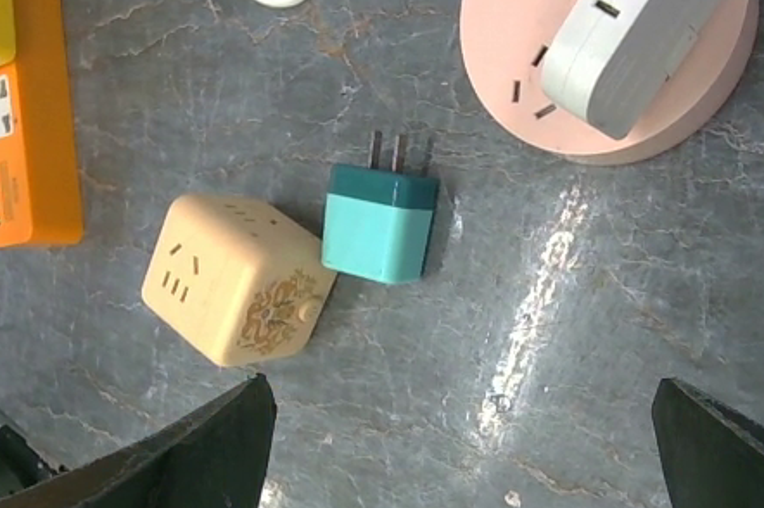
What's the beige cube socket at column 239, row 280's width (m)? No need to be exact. 0.07
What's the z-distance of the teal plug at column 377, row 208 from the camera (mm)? 274
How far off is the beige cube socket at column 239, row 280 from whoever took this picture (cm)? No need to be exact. 27
